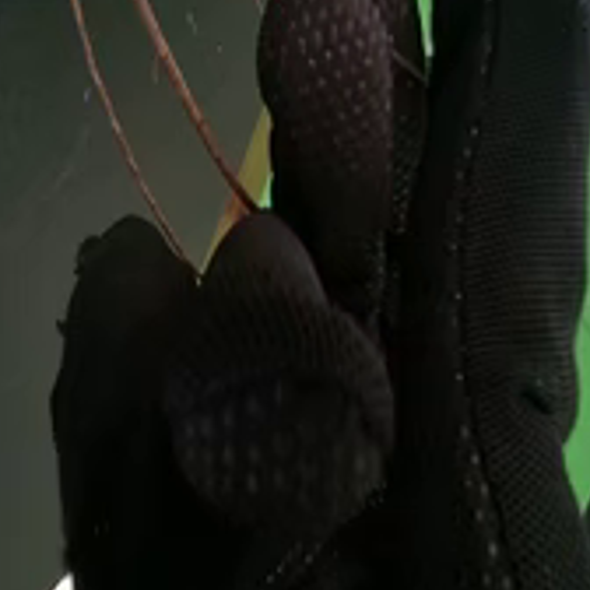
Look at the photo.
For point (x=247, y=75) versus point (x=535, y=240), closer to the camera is point (x=535, y=240).
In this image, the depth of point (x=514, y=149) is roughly 6.2 centimeters.
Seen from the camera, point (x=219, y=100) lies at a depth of 23.1 centimeters.
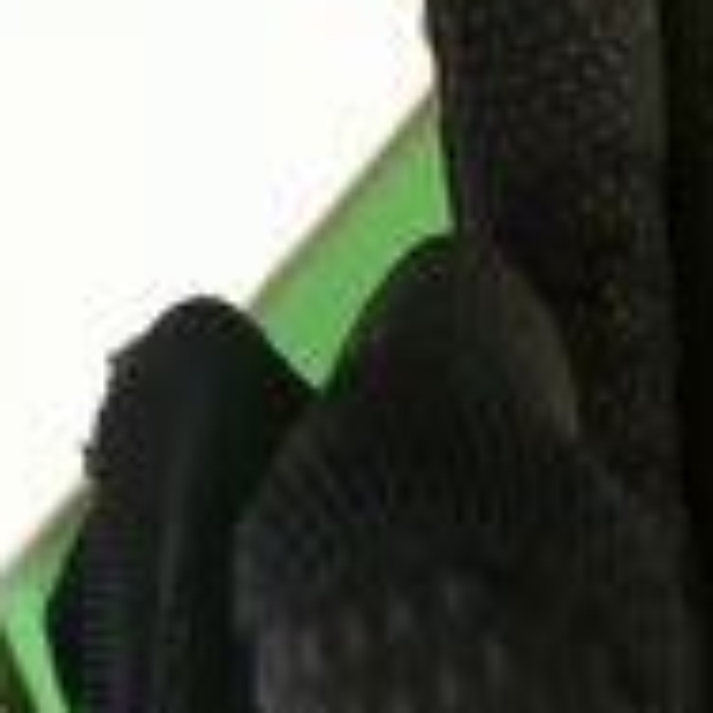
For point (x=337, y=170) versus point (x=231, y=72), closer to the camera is point (x=231, y=72).
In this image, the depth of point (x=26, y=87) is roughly 19.6 centimeters.
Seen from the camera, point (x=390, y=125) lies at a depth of 41.7 centimeters.
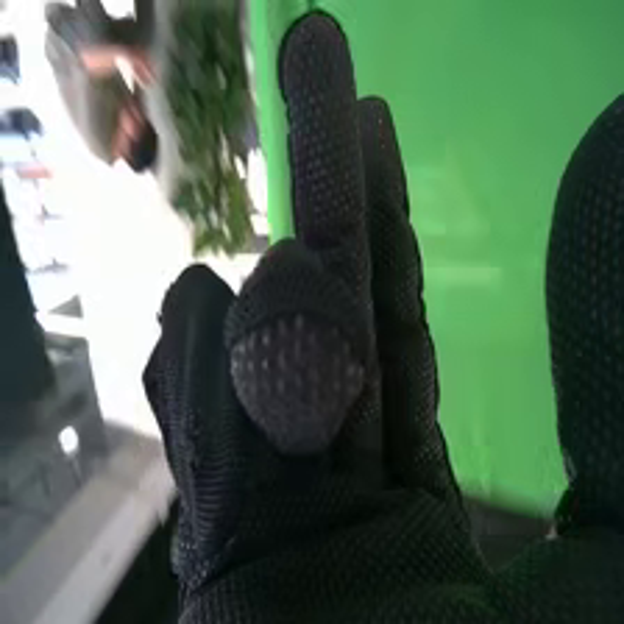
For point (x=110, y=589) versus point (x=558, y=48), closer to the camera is point (x=558, y=48).
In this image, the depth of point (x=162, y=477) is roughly 277.9 centimeters.
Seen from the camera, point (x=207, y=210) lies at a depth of 280.8 centimeters.
